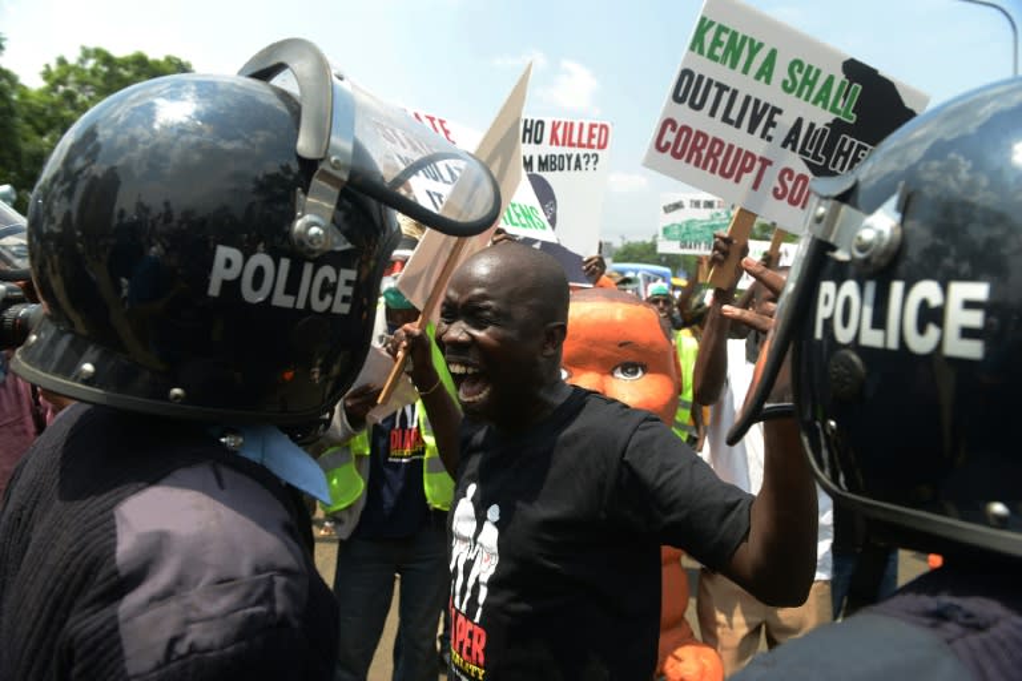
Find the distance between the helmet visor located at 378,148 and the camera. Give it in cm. About 94.0 centimetres from the camera.
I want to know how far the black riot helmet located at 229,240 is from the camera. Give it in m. That's 0.864 metres.
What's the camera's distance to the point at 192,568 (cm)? It's about 76.7 centimetres away.
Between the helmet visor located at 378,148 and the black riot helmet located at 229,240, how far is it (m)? I get 0.154 metres.
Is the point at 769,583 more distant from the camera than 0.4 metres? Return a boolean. true
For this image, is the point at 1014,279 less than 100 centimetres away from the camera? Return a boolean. true
